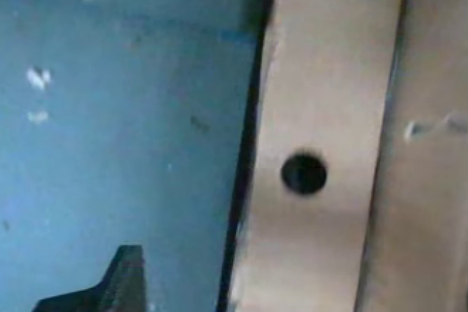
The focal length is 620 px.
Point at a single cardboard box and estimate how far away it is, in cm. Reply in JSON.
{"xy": [310, 178], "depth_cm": 26.5}
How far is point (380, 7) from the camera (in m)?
0.25
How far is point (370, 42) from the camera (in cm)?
25.4
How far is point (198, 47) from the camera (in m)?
0.30
